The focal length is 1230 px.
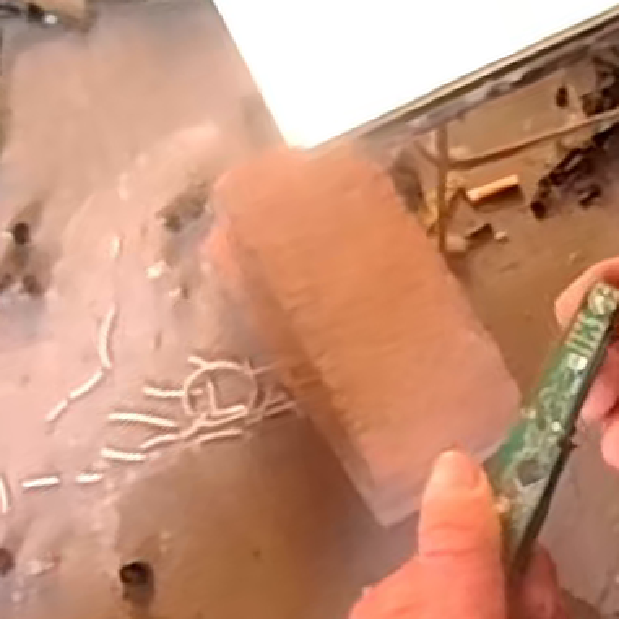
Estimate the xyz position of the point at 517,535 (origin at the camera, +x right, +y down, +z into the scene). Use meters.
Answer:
(0.061, 0.066, 0.368)

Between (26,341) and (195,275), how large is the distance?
0.376 ft

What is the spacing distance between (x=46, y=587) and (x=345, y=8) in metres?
0.504

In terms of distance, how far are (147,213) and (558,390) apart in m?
0.527

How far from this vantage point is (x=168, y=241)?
85.2 centimetres

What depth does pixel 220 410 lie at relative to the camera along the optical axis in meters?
0.826

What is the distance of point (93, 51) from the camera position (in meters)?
0.892

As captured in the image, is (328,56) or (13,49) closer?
(328,56)

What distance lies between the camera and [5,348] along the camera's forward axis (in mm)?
845

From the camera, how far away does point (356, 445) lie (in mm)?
726

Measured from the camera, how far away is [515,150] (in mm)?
848

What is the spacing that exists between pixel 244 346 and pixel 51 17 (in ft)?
0.920

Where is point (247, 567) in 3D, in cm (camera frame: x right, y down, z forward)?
(-3.5, 15.5, 79.0)

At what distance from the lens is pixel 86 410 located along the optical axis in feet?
2.737

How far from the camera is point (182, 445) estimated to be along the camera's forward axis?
0.820 metres

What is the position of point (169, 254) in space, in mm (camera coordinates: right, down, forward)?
(-92, -38, 850)

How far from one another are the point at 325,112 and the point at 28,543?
49.6 centimetres

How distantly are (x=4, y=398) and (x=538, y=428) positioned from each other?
1.748 feet

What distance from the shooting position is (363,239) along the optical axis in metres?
0.738
